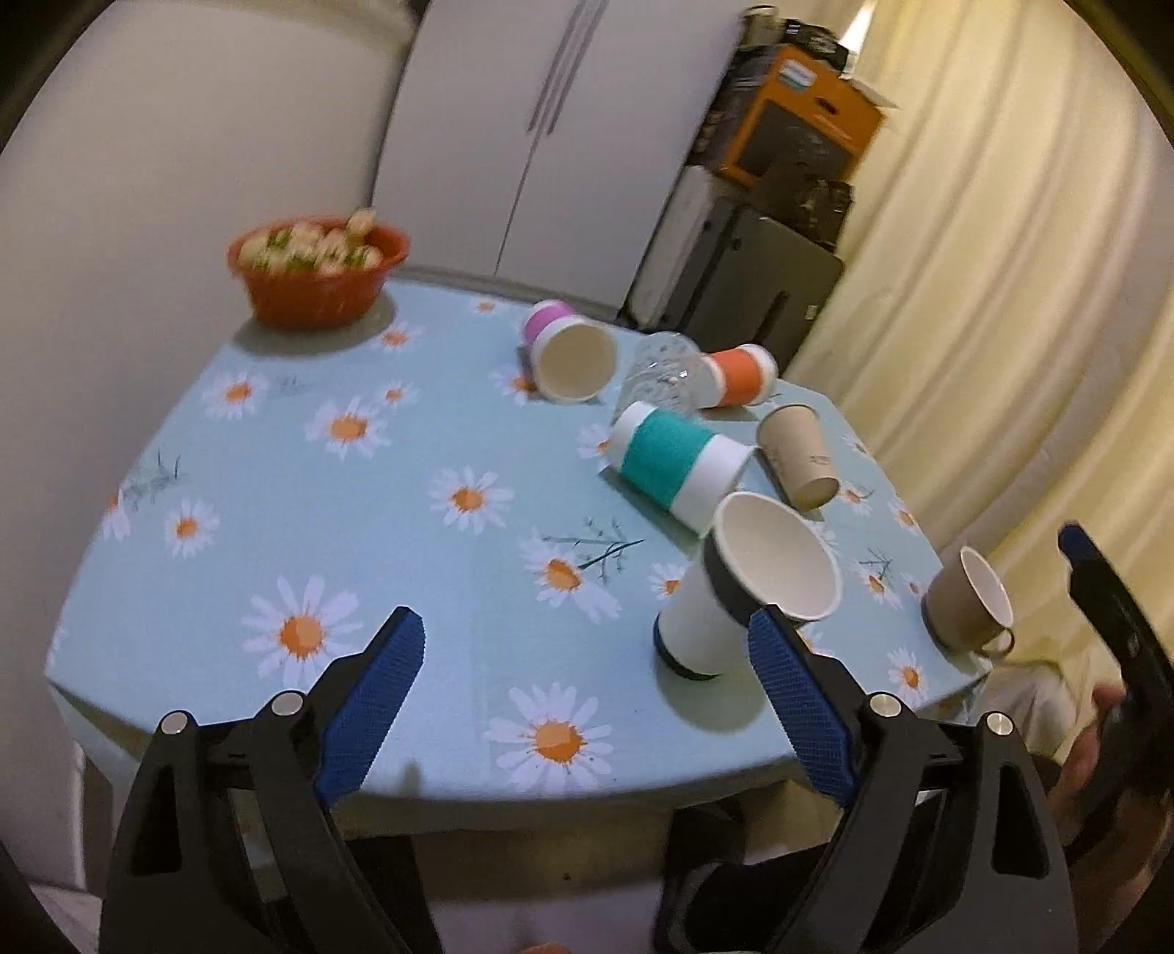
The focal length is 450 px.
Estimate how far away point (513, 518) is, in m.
0.28
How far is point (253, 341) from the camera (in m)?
0.31
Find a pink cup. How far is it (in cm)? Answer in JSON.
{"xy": [572, 349], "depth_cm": 36.3}
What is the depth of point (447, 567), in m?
0.24
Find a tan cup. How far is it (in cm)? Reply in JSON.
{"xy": [792, 445], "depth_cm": 39.4}
